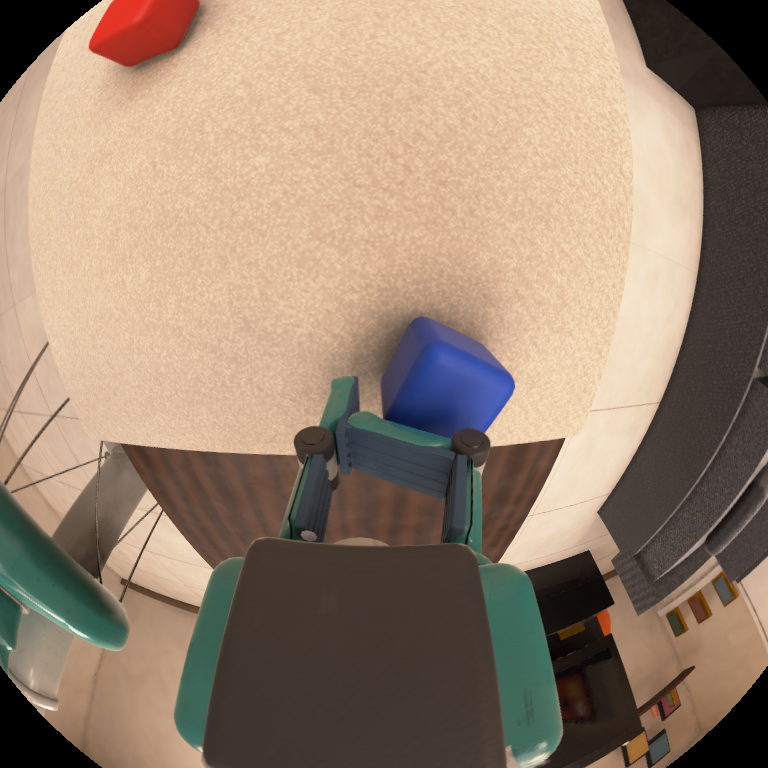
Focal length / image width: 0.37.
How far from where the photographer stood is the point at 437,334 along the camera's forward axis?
119 millimetres

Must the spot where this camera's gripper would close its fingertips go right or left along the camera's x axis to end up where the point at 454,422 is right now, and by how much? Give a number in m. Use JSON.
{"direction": "right", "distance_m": 0.034}

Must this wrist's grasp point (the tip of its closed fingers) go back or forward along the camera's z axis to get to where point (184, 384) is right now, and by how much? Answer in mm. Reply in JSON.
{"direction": "forward", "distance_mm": 26}

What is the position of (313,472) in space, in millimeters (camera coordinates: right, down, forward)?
(-23, 29, 88)

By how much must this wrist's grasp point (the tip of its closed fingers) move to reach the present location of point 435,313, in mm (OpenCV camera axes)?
(31, -52, 14)

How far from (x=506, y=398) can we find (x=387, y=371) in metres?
0.06

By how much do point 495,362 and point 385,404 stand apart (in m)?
0.06

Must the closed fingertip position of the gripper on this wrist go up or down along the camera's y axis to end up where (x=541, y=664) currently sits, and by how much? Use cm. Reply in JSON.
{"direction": "down", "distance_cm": 3.5}

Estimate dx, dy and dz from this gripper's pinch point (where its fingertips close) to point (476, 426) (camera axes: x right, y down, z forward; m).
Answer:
(0.045, 0.005, -0.010)

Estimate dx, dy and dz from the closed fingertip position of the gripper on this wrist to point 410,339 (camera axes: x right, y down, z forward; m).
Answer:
(0.015, -0.035, -0.003)

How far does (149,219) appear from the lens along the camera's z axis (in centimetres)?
10.8

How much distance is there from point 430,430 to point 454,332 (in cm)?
5.1

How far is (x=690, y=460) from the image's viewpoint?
665mm

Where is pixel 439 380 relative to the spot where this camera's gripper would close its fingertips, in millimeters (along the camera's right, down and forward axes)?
(25, -15, -23)

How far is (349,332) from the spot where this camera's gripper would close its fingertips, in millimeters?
48

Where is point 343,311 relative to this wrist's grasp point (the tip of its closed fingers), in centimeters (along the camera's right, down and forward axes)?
(-1.8, -5.2, 1.1)

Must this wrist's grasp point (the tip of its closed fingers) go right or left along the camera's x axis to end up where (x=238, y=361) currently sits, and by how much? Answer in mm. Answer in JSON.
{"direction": "left", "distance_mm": 84}

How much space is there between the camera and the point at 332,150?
10.5 centimetres

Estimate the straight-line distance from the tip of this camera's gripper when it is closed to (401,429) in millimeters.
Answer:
31

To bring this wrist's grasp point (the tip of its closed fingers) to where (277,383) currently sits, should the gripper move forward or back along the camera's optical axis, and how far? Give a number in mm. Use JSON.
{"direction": "forward", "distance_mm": 30}
